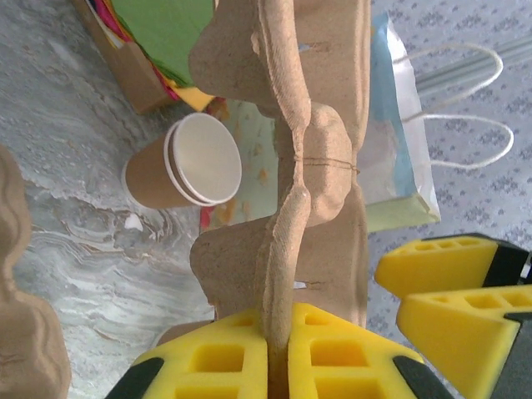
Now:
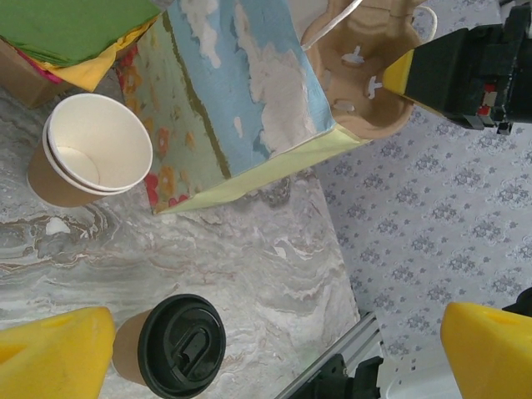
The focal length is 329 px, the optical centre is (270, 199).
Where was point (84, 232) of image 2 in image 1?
[153, 234]
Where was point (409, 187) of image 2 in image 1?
hidden
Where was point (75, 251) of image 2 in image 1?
[142, 249]
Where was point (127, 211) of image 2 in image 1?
[190, 224]
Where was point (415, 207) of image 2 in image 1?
hidden
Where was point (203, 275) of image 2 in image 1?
hidden
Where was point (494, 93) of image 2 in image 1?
out of view
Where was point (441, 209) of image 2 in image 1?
hidden
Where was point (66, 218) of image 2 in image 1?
[142, 217]
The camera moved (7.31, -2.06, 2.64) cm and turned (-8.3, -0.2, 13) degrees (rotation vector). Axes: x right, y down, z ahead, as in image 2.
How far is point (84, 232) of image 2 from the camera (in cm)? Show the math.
Same point in image 1: (153, 234)
Lens distortion: small
With the camera's turn undone = (153, 234) rotated by (8.3, 0.2, -13) degrees = (161, 212)
Shift in x = 161 − 84 = 77 px
Pixels from centre = 161 − 270 = -109 px
Depth = (focal length × move right − pixels from centre × move ahead) ÷ shift = (329 × 7.31 − (-109) × 2.64) ÷ 77 = (2404.99 − (-287.76)) ÷ 77 = 2692.75 ÷ 77 = 35.0 cm
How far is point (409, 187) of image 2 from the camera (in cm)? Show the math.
Same point in image 1: hidden, so can't triangulate
Depth by eye ≈ 75.6 cm
